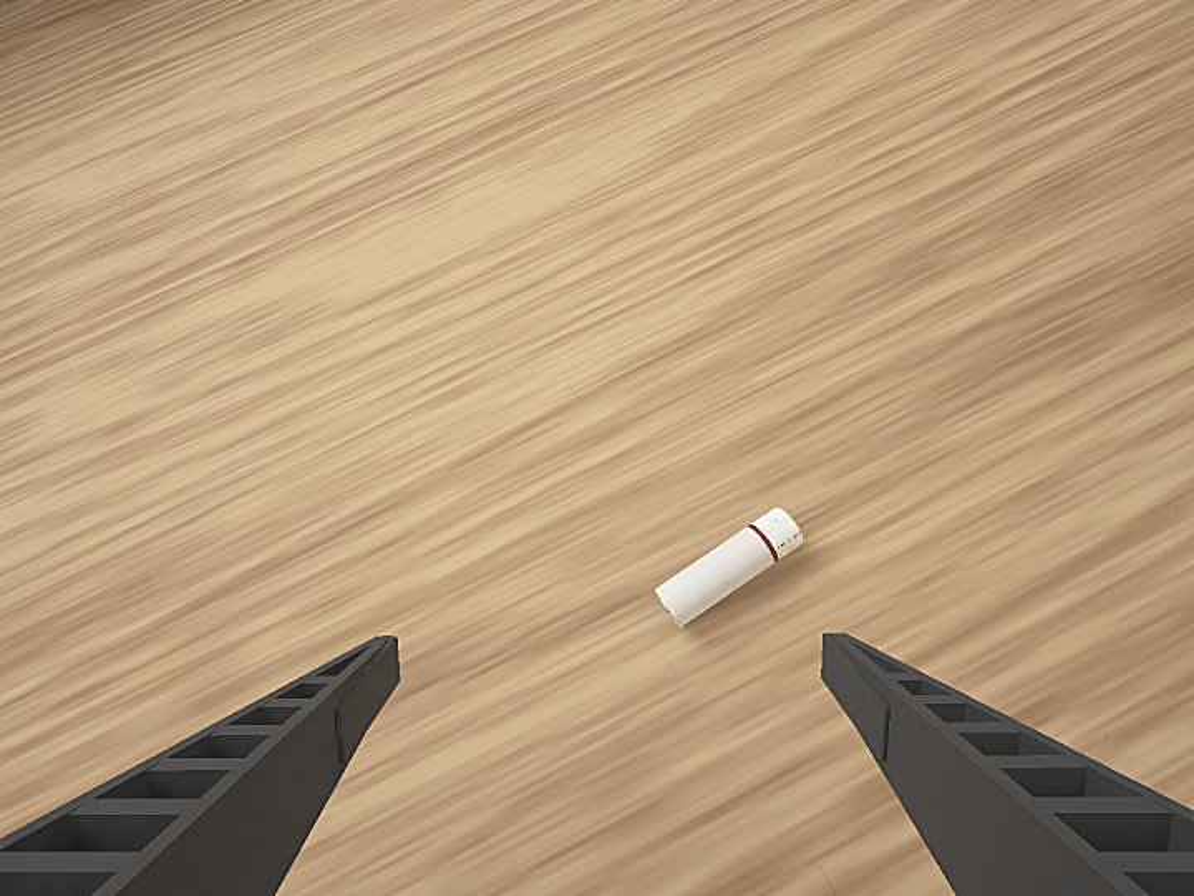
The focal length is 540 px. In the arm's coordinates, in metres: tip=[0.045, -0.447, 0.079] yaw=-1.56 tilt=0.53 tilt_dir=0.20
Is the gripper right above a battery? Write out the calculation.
Battery: pixel (728, 566)
Where the gripper would land: (634, 660)
Offset right in the image ≈ 0.031 m
Offset up in the image ≈ 0.028 m
Image right, in the arm's axes = (cos(yaw), sin(yaw)) = (cos(-1.56), sin(-1.56)) = (0.011, -1.000)
Image up, in the arm's axes = (-sin(yaw), cos(yaw)) = (1.000, 0.011)
Move = offset right · image right + offset up · image up = 0.031 · (0.011, -1.000) + 0.028 · (1.000, 0.011) = (0.028, -0.031) m
Target = tip + move = (0.045, -0.447) + (0.028, -0.031) = (0.073, -0.478) m
Distance to move = √(0.028² + (-0.031)²) = 0.042 m
Lined up (within 0.02 m)? 0.042 ≥ 0.02, so no
